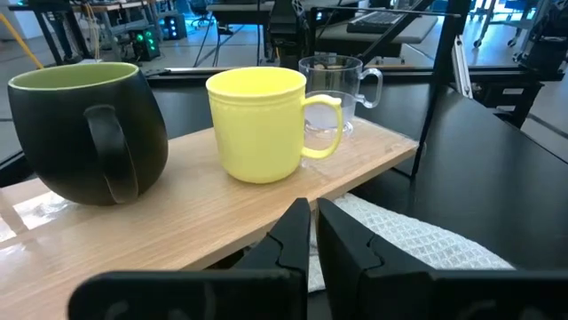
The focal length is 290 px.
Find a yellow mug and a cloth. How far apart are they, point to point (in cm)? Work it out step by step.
Yellow mug: at (259, 102), depth: about 23.5 cm
Cloth: at (438, 247), depth: about 23.3 cm
Difference in the image plane: about 18.8 cm
Depth difference = 23.5 - 23.3 = 0.2 cm
Straight-line distance = sqrt(difference in the image plane^2 + depth difference^2) = sqrt(18.8^2 + 0.2^2) = 18.8 cm
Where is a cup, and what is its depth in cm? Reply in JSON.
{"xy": [334, 72], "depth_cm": 30.5}
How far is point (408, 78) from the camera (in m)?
0.699
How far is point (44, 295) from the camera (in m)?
0.183
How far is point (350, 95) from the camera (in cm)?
32.2
